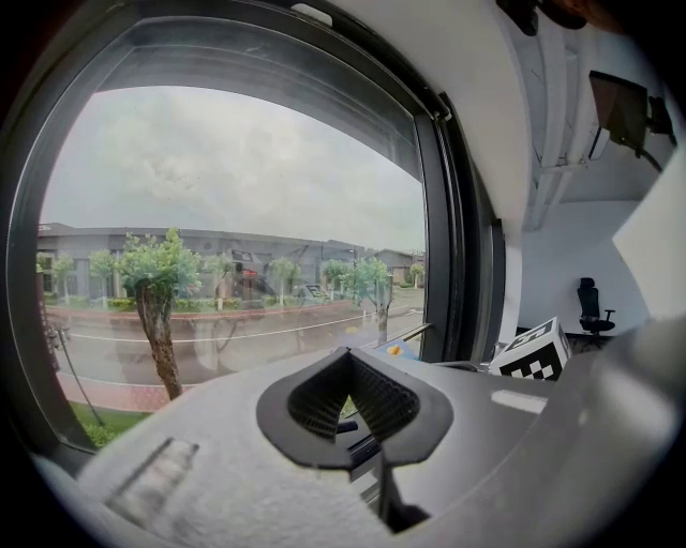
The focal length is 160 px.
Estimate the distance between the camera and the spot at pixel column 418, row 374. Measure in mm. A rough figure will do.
68 mm

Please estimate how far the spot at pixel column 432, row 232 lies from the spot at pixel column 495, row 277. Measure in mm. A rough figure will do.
1678 mm

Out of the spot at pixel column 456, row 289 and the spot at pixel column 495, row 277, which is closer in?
the spot at pixel column 456, row 289

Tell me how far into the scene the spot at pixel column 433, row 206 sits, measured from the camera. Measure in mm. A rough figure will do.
355 mm

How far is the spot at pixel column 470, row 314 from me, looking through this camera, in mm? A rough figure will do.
313 mm

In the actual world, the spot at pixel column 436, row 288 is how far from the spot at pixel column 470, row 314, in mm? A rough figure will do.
101 mm

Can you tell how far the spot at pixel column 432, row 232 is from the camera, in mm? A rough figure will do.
360 mm

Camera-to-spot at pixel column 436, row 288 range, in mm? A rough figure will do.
349 mm

